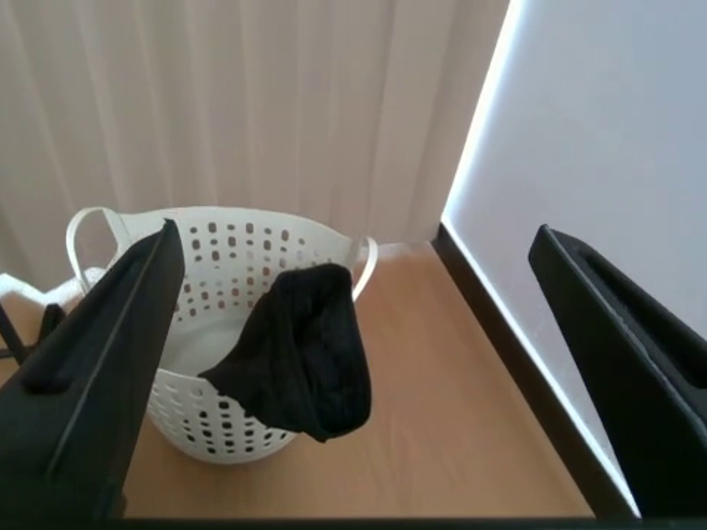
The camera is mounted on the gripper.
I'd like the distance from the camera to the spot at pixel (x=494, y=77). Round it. about 105cm
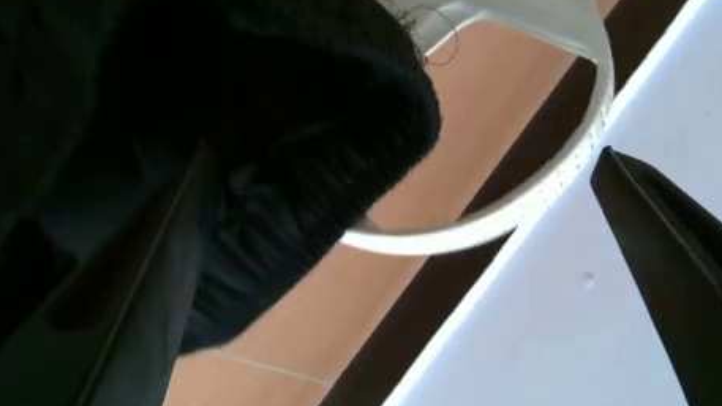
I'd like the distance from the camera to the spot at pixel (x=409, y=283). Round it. about 74cm
